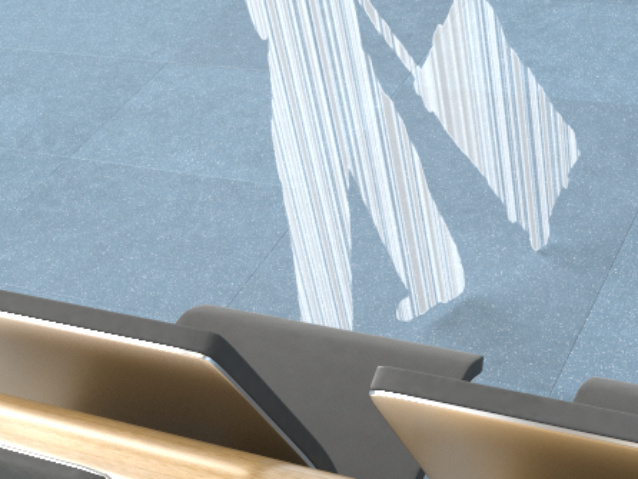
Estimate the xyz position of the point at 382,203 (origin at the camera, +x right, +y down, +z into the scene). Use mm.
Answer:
(117, -65, 2334)

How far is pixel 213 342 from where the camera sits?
3.90 ft

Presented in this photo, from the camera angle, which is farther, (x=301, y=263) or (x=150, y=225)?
(x=150, y=225)

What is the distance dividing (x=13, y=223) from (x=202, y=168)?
48 cm

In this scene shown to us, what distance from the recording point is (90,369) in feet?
4.44

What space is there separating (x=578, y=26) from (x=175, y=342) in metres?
2.43

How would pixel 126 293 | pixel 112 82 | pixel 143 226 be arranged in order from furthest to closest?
pixel 112 82
pixel 143 226
pixel 126 293

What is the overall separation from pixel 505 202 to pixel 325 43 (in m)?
0.61

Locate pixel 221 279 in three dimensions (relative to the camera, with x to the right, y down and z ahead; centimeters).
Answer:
(-21, 9, 277)

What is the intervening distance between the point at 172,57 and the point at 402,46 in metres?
1.58

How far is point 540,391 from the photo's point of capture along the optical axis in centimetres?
231

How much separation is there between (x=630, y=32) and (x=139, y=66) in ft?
4.51

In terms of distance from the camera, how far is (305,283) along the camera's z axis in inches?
90.7

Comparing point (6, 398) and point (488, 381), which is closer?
point (6, 398)

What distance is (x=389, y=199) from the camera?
2.34m

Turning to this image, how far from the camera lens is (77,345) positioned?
1288mm

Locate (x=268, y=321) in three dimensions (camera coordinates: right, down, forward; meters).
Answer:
(-0.08, 0.13, 1.98)

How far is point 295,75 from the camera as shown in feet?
6.89

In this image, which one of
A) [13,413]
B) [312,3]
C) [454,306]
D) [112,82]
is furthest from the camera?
[112,82]

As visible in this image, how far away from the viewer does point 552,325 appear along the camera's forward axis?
245 centimetres

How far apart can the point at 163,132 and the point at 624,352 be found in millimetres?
1471

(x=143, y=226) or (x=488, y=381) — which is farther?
(x=143, y=226)

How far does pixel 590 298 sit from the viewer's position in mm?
2495
